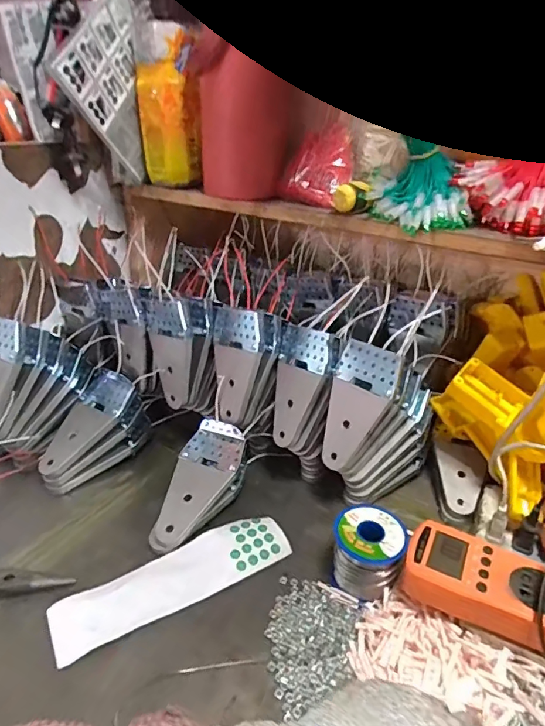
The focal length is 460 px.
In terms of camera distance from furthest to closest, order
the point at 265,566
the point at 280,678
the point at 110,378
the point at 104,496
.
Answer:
the point at 110,378 > the point at 104,496 > the point at 265,566 > the point at 280,678

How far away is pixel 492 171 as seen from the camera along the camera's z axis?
0.42 metres

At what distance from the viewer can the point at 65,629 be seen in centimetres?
39.3

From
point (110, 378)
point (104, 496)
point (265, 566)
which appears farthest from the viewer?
point (110, 378)

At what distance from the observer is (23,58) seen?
0.51m

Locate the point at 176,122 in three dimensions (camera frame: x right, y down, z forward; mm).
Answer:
(-111, -279, 537)

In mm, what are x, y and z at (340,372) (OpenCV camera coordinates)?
(72, 10, 496)

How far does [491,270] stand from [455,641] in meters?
0.48

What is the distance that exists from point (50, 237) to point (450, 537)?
0.55 m

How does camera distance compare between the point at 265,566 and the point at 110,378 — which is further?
the point at 110,378

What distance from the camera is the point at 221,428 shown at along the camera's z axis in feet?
1.81

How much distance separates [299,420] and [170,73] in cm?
41.0

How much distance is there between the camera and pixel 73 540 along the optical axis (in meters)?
0.48

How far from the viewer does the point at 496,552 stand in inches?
15.87

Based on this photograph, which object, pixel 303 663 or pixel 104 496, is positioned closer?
pixel 303 663

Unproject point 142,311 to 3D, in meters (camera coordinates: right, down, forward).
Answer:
(-0.154, -0.061, 0.548)

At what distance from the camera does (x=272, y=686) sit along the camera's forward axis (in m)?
0.36

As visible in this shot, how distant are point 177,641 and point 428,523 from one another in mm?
243

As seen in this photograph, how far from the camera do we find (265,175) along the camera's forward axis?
533 mm

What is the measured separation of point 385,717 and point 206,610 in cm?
19.9

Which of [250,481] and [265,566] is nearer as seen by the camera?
[265,566]

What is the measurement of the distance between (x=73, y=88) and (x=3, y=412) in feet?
1.17

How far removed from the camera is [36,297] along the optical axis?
551mm
